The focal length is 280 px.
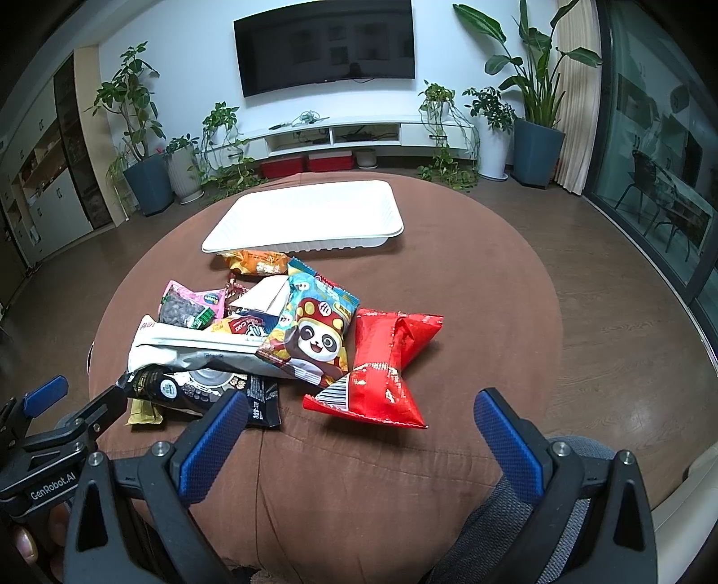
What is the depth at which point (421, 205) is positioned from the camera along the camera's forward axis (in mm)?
445

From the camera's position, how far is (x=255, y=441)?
19.4 cm

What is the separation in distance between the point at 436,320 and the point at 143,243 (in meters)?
2.206

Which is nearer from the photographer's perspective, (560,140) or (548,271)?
(548,271)

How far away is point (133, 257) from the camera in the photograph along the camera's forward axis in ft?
4.689

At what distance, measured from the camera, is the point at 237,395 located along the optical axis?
9.5cm

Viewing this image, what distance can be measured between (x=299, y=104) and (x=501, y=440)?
93.84 inches

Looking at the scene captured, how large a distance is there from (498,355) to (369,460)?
0.148 meters

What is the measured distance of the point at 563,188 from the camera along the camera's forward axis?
1.839m

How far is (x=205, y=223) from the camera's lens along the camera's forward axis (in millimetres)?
484

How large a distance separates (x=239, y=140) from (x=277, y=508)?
2.188m

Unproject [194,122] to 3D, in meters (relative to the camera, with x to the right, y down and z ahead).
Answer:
(-1.379, -1.565, 1.579)

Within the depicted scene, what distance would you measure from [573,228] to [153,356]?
81.44 inches

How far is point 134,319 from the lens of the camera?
1.004 ft

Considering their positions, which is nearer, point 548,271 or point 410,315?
point 410,315

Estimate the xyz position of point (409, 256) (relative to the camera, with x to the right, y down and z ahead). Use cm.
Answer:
(6.4, -6.9, 34.5)

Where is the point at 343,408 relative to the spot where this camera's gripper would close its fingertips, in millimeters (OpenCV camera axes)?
(-12, 24, 34)

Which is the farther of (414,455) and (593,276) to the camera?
(593,276)

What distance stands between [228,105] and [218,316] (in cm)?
231.1

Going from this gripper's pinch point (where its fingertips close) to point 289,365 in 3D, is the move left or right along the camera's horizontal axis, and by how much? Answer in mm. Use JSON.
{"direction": "left", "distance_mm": 52}

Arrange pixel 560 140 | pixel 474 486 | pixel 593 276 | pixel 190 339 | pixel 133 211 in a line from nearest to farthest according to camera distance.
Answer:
pixel 474 486
pixel 190 339
pixel 593 276
pixel 560 140
pixel 133 211

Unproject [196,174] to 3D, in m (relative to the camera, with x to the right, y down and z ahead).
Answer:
(-1.346, -1.116, 1.777)

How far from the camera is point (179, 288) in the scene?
0.284 m

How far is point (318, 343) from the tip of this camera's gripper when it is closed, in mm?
85

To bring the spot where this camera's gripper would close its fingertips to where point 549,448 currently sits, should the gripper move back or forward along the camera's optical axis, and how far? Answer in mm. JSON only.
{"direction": "back", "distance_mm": 69}

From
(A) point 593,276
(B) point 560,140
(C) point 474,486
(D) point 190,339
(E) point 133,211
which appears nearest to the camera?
(C) point 474,486

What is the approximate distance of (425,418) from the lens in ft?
0.655
